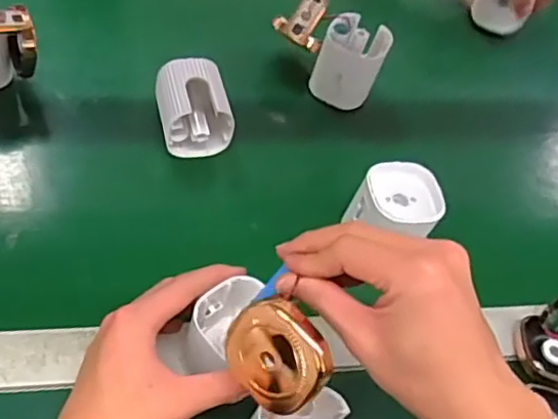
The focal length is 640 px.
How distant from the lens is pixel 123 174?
1.691 feet

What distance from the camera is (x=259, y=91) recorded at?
2.037ft

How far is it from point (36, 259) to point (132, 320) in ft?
0.483

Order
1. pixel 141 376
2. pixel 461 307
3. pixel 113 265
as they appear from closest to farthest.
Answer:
pixel 461 307
pixel 141 376
pixel 113 265

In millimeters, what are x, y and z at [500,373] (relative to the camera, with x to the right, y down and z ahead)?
(104, 79, 322)

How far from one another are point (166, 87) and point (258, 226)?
141 millimetres

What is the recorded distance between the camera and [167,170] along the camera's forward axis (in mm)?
525

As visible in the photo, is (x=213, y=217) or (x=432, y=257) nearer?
(x=432, y=257)

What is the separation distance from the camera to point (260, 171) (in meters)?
0.552

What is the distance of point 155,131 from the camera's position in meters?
0.543

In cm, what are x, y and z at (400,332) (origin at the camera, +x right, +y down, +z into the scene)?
(5.5, 5.7, 30.6)

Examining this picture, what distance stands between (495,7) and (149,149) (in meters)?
0.422

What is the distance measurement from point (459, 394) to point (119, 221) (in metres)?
0.291

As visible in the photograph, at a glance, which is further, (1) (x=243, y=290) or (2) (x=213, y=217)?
(2) (x=213, y=217)

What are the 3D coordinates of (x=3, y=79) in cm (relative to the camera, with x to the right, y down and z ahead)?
(-24.0, -11.4, 53.0)

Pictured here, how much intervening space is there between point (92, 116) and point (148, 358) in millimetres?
275

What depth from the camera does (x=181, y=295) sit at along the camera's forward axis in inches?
14.57

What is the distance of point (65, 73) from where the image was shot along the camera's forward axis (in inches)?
21.96

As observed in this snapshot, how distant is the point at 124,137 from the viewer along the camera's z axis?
1.760ft

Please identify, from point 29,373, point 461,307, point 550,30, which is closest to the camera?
point 461,307

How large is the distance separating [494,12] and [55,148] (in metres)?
0.492

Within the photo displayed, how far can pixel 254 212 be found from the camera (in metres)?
0.522

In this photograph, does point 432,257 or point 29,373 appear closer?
point 432,257
